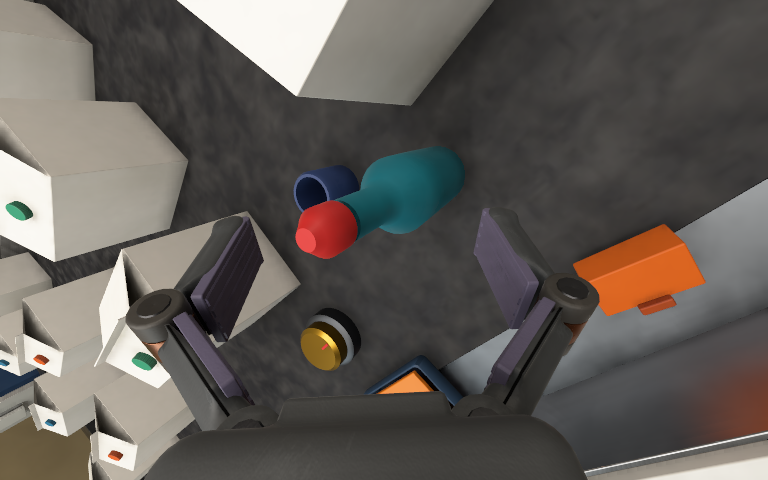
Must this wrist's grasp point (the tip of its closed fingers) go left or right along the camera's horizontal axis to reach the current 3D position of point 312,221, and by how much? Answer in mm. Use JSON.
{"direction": "left", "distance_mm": 37}

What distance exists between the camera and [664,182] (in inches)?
11.92

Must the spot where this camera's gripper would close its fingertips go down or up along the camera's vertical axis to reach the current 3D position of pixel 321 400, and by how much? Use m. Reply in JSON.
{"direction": "down", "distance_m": 0.034}

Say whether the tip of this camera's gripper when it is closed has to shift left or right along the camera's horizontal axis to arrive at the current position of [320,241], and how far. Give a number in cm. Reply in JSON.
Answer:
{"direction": "left", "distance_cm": 3.2}

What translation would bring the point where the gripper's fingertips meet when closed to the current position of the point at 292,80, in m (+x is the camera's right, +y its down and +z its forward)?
(-0.055, -0.106, 0.074)

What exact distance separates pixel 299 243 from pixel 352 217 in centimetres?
3.8

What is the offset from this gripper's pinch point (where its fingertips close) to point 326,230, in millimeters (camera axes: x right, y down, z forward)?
(-29, -3, 54)

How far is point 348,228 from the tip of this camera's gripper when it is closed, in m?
0.067

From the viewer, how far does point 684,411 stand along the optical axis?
29.1 cm

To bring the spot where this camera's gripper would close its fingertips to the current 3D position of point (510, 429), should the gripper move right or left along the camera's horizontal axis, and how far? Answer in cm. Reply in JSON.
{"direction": "right", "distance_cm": 2.8}

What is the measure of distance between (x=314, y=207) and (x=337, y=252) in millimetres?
32

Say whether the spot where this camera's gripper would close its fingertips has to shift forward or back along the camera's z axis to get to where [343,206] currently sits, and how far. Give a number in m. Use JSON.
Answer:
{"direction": "forward", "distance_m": 0.071}

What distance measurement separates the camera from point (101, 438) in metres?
0.763

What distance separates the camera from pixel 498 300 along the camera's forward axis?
11.7 cm

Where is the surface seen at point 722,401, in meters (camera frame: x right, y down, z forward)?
(0.300, 0.143, 0.273)

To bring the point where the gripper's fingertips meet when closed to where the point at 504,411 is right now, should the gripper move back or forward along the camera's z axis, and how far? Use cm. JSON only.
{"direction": "back", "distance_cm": 7.1}

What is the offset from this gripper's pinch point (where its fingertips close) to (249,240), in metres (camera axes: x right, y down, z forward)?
(-0.048, 0.003, -0.010)

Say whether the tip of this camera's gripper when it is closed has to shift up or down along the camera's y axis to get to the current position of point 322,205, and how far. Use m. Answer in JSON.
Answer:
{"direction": "up", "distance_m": 0.020}

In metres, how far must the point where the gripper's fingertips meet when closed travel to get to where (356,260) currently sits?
0.383

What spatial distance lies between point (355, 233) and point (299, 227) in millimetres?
38
